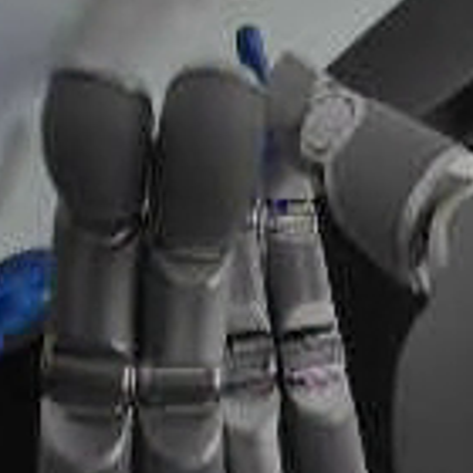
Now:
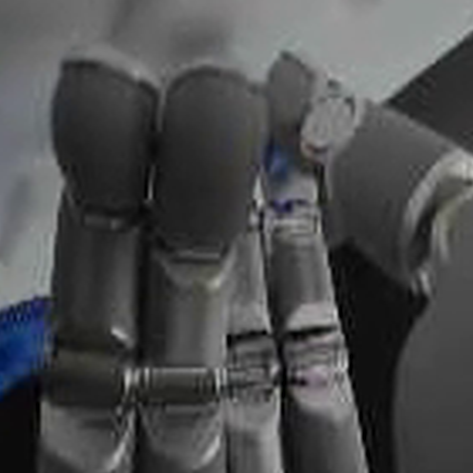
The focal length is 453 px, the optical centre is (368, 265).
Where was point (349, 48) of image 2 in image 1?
out of view
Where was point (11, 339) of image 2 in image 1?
[4, 294]
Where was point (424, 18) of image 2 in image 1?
out of view
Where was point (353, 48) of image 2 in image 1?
out of view
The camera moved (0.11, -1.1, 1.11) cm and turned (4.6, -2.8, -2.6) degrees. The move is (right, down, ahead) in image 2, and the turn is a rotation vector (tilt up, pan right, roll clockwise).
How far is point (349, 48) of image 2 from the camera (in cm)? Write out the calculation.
Same point in image 1: out of view, so can't triangulate
Estimated depth ≈ 15.7 cm
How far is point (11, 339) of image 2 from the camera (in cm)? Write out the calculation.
Same point in image 1: (4, 294)
Lens distortion: too large to triangulate
Estimated depth ≈ 19.0 cm
